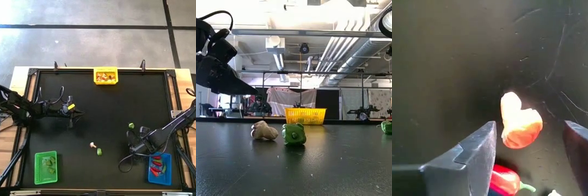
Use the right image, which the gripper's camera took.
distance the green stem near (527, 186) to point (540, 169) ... 0.017 metres.
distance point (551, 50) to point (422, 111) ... 0.100 metres.
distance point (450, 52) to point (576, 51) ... 0.086 metres.
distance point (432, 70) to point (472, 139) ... 0.069 metres.
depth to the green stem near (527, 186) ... 0.132 metres.
